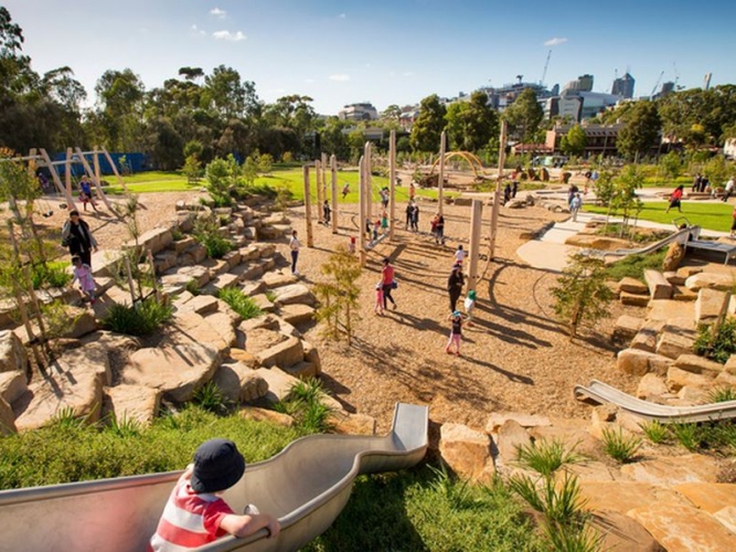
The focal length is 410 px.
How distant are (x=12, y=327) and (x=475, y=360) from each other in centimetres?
795

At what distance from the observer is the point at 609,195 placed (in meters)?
17.3

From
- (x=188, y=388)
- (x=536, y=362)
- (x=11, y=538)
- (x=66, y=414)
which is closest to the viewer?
(x=11, y=538)

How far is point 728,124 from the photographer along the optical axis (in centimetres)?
5329

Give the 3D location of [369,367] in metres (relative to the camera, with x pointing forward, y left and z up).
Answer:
(8.13, -0.02, -1.80)

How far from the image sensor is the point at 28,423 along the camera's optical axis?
414cm

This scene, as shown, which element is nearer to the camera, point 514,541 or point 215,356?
point 514,541

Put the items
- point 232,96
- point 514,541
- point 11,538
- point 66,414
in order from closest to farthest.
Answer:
1. point 11,538
2. point 514,541
3. point 66,414
4. point 232,96

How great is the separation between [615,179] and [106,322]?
18.9 m

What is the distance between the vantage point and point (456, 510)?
357cm

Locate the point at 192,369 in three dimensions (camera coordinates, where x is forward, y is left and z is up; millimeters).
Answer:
(5702, 2448, -1300)

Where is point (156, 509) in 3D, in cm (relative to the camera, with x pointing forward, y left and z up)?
(270, 140, -154)

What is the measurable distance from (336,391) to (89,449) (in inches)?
172

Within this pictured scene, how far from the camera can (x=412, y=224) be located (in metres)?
18.9

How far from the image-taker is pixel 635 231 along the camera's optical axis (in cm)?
1643

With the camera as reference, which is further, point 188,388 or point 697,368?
point 697,368

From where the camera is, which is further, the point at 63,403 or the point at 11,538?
the point at 63,403

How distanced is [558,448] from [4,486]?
4827mm

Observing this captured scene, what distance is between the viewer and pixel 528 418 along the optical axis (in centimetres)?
618

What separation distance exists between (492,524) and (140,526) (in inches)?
101

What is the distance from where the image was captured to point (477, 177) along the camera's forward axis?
52.5ft

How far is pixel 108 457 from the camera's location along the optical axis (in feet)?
11.1

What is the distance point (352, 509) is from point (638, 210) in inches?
650
